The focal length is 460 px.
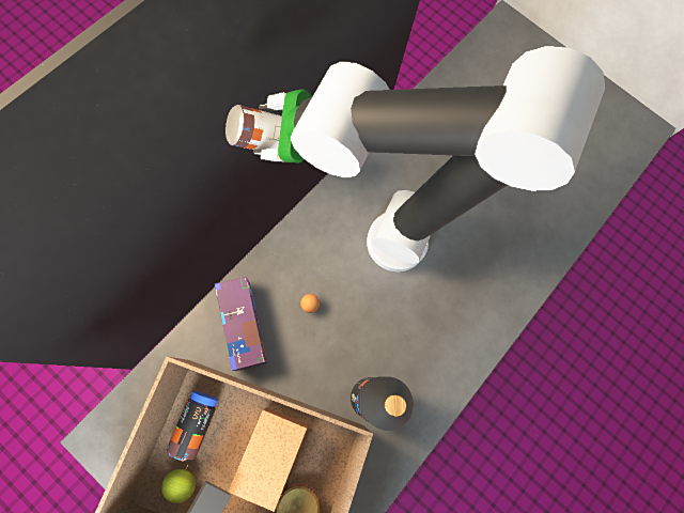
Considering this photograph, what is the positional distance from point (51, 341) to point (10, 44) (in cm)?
177.3

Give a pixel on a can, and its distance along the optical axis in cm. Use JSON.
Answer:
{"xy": [252, 128], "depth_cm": 83.9}

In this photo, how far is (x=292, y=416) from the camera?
0.985 metres

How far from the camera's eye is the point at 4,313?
94.8 centimetres

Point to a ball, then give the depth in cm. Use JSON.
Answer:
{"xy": [310, 302], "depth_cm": 101.0}

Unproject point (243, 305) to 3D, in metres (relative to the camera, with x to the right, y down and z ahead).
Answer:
(-0.209, 0.103, 0.973)

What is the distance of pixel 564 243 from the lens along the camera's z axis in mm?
1134

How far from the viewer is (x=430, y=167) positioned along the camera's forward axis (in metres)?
1.162

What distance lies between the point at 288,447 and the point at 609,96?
47.72 inches

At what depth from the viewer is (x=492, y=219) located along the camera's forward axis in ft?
3.730

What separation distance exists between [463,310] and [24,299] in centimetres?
95.6

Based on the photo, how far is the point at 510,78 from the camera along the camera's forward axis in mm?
531

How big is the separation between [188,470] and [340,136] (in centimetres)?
75.4

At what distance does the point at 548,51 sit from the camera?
505 millimetres

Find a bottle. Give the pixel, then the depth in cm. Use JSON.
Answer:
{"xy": [383, 402], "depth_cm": 73.4}

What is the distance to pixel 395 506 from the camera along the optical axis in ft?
5.816

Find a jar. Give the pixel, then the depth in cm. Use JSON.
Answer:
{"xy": [191, 426], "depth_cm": 91.0}

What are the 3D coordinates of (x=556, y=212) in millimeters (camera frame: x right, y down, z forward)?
(536, -111, 1154)

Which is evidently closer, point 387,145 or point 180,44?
point 387,145

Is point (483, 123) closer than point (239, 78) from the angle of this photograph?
Yes

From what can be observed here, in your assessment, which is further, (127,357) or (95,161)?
(127,357)
